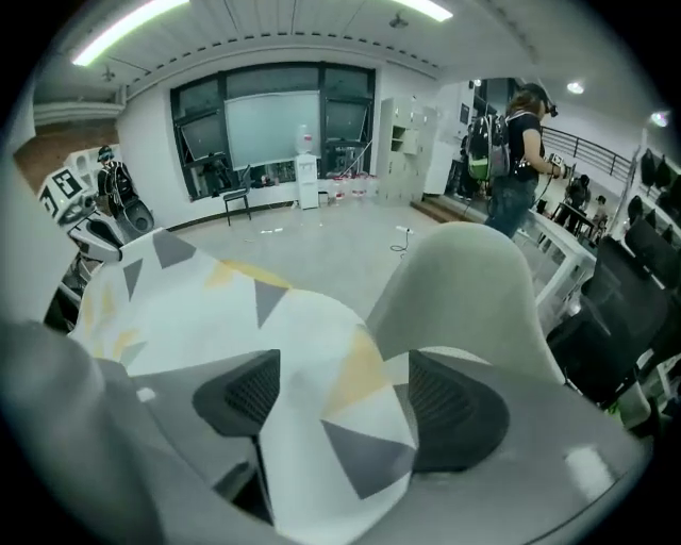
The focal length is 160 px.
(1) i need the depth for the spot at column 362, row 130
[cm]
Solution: Roughly 247.0cm from the viewpoint.
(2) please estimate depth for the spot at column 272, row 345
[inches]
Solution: It's about 5.4in away.
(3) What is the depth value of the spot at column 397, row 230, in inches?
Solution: Estimated at 77.4in.
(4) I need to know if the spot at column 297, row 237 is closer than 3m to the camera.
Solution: Yes
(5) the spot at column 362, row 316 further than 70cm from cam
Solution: Yes
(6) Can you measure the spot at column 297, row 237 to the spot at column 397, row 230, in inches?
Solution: My estimate is 49.2in.
